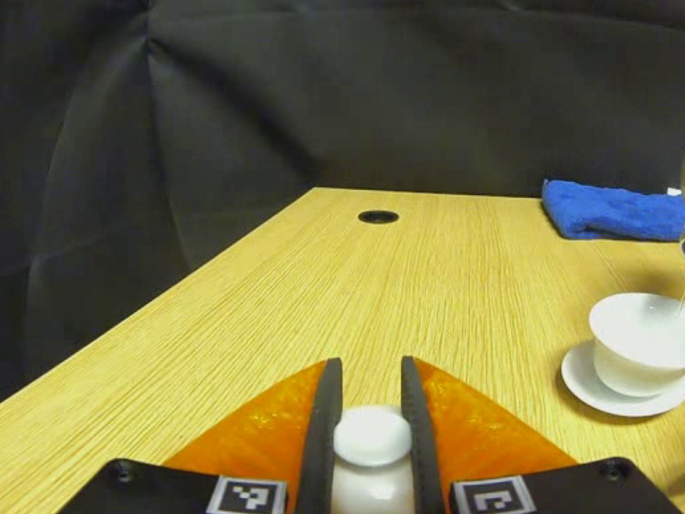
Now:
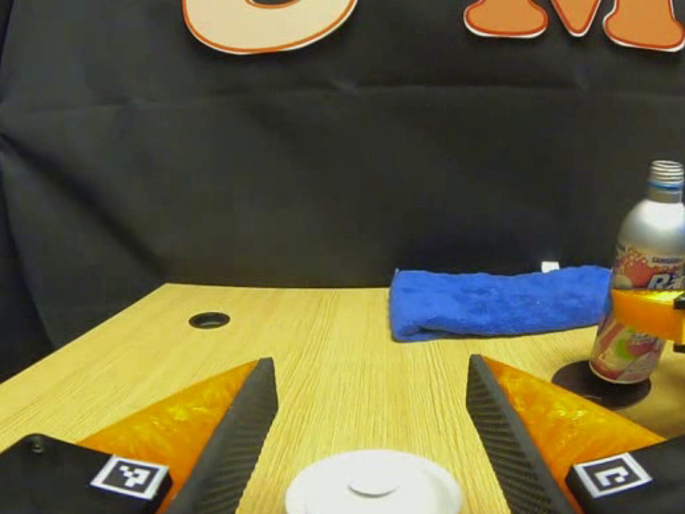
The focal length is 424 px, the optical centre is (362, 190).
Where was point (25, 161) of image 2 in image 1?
[178, 65]
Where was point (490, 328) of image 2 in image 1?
[645, 231]
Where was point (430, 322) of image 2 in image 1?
[595, 221]
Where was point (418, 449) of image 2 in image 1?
hidden
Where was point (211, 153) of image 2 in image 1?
[384, 62]
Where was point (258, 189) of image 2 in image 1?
[428, 98]
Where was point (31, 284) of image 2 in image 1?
[172, 192]
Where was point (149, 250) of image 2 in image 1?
[306, 152]
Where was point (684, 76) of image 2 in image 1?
out of view
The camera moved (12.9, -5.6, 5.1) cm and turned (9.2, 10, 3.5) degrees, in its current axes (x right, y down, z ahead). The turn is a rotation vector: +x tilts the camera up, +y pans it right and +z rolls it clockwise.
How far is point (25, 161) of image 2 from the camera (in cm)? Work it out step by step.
Same point in image 1: (178, 65)
Lens distortion: too large to triangulate
Depth ≈ 52.2 cm
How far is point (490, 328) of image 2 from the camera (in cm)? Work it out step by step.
Same point in image 1: (645, 231)
Lens distortion: too large to triangulate
Depth ≈ 41.8 cm
